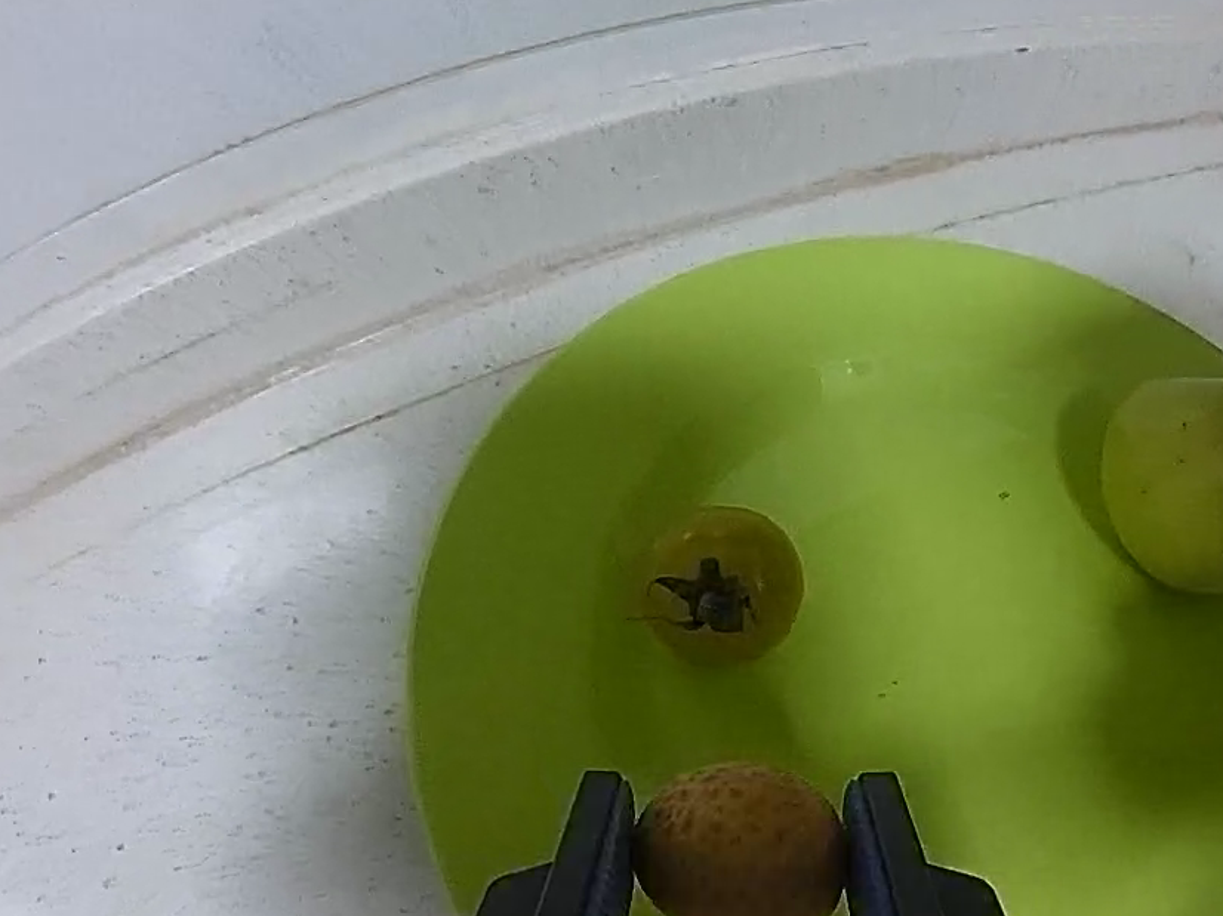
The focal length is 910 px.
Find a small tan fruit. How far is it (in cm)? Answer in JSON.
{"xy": [744, 856], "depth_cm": 10.4}
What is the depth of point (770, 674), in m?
0.176
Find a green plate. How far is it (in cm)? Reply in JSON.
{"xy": [908, 401], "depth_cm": 21.2}
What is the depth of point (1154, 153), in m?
0.301
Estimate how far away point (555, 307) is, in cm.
23.6
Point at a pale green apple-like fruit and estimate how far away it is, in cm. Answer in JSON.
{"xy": [1211, 468], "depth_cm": 16.1}
